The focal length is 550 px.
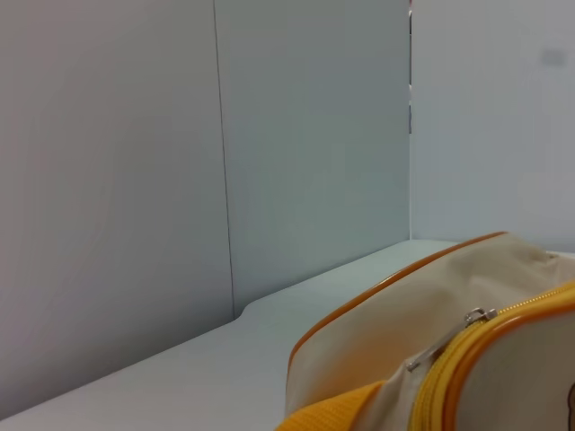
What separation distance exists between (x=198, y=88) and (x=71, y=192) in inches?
6.07

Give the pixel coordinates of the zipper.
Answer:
(475,316)

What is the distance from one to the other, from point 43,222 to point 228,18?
0.847 feet

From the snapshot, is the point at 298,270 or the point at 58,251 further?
the point at 298,270

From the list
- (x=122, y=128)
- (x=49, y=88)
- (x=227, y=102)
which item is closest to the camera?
(x=49, y=88)

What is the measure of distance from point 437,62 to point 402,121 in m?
0.09

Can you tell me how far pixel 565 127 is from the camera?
0.70 m

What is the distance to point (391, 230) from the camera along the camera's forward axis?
31.61 inches

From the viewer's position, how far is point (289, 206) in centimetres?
61.7

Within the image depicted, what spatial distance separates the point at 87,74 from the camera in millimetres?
418

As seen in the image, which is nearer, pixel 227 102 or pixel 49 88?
pixel 49 88

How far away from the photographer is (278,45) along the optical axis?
1.896 ft

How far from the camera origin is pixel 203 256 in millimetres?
523

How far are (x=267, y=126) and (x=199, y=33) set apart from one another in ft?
0.40

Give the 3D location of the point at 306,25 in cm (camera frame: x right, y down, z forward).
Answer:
(2.8, -21.3, 60.9)

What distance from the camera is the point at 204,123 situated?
509 mm

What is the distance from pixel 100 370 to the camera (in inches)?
17.63

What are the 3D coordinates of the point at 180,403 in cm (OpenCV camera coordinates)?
(-7.0, 12.9, 38.1)
